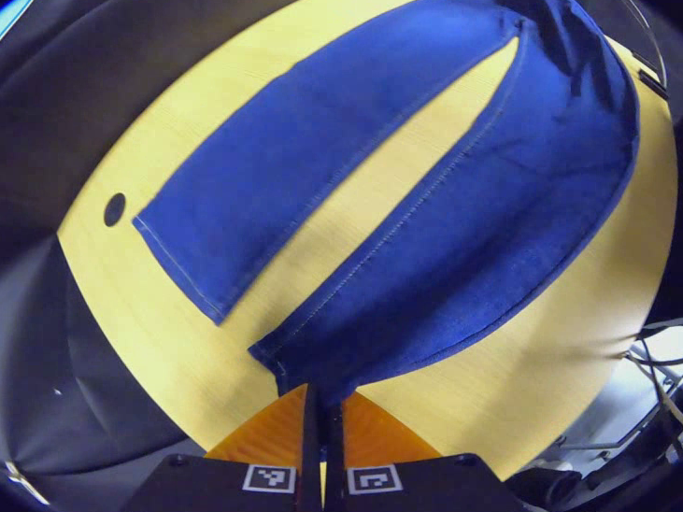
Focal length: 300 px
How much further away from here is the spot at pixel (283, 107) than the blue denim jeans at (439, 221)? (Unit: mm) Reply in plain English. Measured from the camera, the spot at pixel (283, 107) sits behind the blue denim jeans at (439, 221) by 69 mm.
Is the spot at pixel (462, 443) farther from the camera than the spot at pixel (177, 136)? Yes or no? No
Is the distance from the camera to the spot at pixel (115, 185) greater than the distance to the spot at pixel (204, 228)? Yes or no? Yes
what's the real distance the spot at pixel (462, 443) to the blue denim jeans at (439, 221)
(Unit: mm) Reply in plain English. The straight-line distance between the spot at pixel (462, 443) and the blue denim jeans at (439, 221) is 229 mm.
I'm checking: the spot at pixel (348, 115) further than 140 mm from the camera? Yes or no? Yes
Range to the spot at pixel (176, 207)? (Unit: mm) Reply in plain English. The camera is separated from the spot at pixel (176, 207) by 316 mm.
